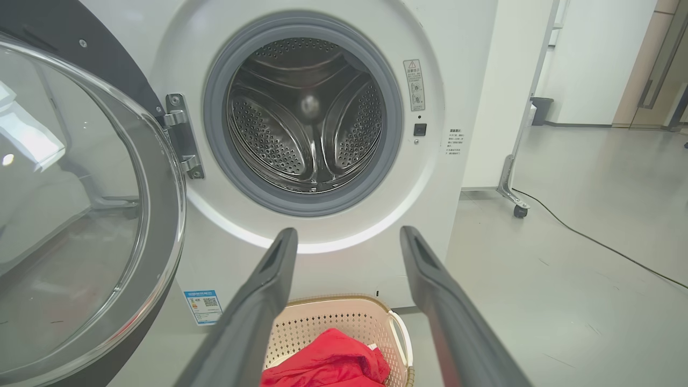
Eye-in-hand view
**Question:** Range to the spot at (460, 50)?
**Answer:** roughly 15.4 inches

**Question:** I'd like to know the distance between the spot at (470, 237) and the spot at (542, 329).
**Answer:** roughly 15.5 inches

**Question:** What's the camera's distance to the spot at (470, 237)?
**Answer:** roughly 39.9 inches

